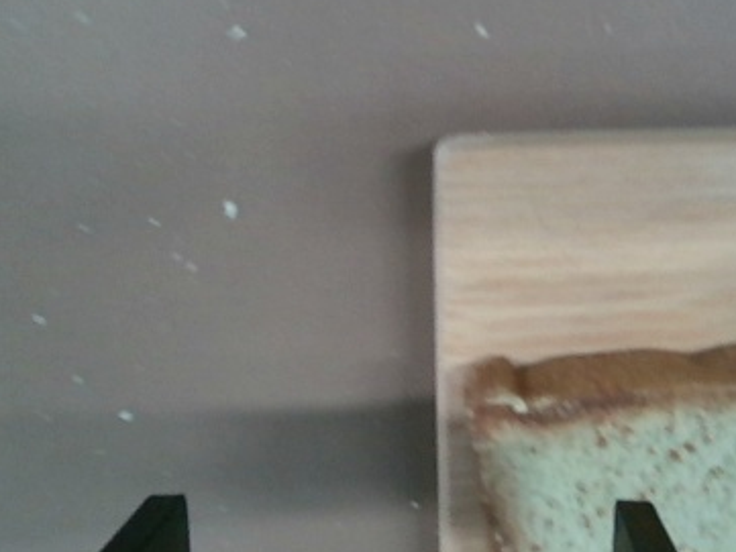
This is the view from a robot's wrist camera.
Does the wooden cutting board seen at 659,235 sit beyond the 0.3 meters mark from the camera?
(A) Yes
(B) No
B
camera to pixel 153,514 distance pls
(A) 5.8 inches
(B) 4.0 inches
A
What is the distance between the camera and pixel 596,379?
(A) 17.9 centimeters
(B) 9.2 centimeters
A
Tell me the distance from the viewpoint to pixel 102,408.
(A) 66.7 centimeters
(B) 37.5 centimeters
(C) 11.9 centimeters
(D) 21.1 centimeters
D
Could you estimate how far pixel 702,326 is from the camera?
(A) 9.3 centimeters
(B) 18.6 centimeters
B
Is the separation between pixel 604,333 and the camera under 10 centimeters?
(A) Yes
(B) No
B
